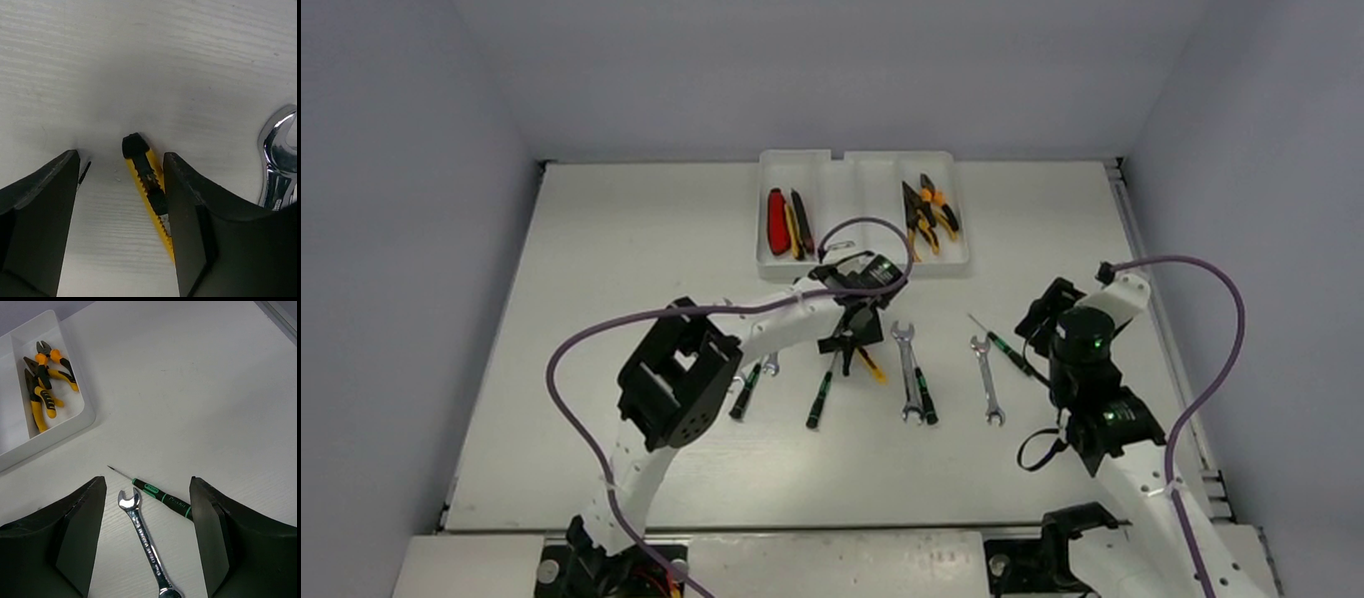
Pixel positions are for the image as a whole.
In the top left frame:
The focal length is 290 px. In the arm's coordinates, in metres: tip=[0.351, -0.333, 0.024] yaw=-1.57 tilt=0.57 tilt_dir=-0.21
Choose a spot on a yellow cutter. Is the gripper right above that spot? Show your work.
Yellow cutter: pixel (148, 183)
Where the gripper would land: (121, 157)
Error right in the image ≈ 0.014 m
Error up in the image ≈ -0.013 m
Image right, in the arm's axes = (cos(yaw), sin(yaw)) = (cos(-1.57), sin(-1.57)) = (0.001, -1.000)
Image up, in the arm's axes = (-sin(yaw), cos(yaw)) = (1.000, 0.001)
Move = error right · image right + error up · image up = 0.014 · (0.001, -1.000) + (-0.013) · (1.000, 0.001) = (-0.013, -0.014) m
Goal = tip + move = (0.351, -0.333) + (-0.013, -0.014) = (0.338, -0.347) m
Length of the move = √((-0.013)² + (-0.014)²) = 0.019 m
Lined up (within 0.02 m)? 0.019 < 0.02, so yes
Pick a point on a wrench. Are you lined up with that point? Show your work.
Wrench: pixel (288, 153)
Where the gripper would land: (121, 157)
Error right in the image ≈ 0.088 m
Error up in the image ≈ 0.001 m
Image right, in the arm's axes = (cos(yaw), sin(yaw)) = (cos(-1.57), sin(-1.57)) = (0.001, -1.000)
Image up, in the arm's axes = (-sin(yaw), cos(yaw)) = (1.000, 0.001)
Move = error right · image right + error up · image up = 0.088 · (0.001, -1.000) + 0.001 · (1.000, 0.001) = (0.001, -0.088) m
Goal = tip + move = (0.351, -0.333) + (0.001, -0.088) = (0.352, -0.421) m
Length of the move = √(0.001² + (-0.088)²) = 0.088 m
Lined up (within 0.02 m)? 0.088 ≥ 0.02, so no
